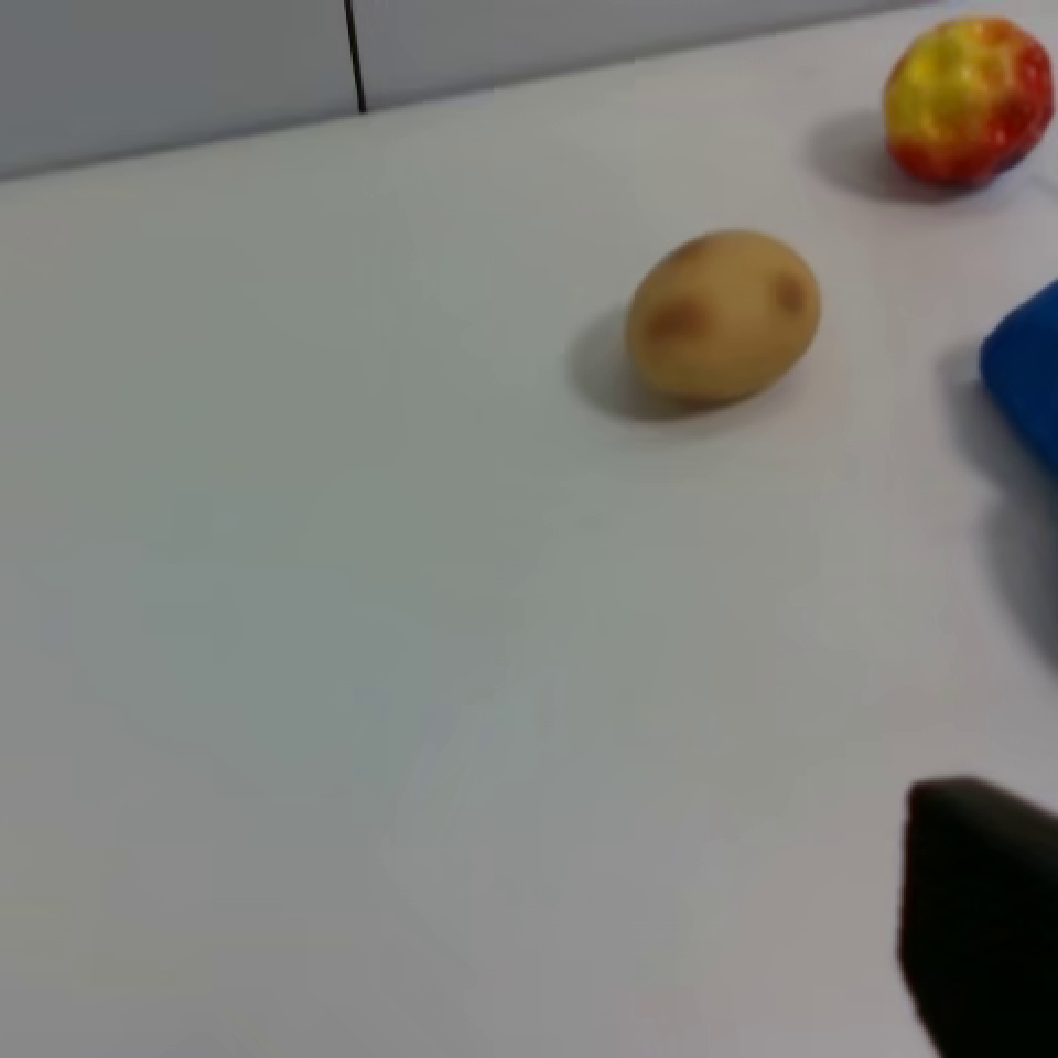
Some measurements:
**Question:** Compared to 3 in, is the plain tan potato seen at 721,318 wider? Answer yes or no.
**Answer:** No

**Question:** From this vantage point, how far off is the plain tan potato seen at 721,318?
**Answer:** 47.4 cm

